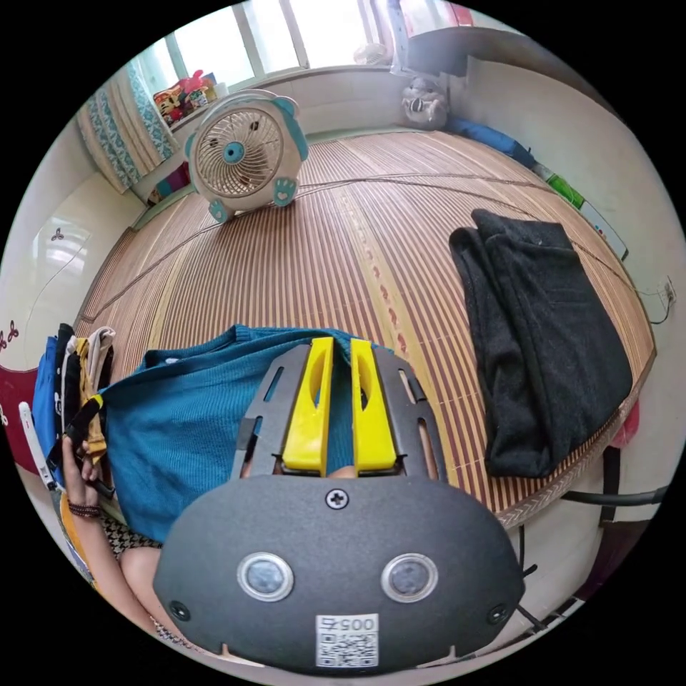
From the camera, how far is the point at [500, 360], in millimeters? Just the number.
162
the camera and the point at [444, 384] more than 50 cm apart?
Nope
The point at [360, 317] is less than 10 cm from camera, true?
Nope
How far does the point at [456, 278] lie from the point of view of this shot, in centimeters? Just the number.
22.6
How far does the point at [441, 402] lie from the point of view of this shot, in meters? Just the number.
0.182
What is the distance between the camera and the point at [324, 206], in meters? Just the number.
0.331
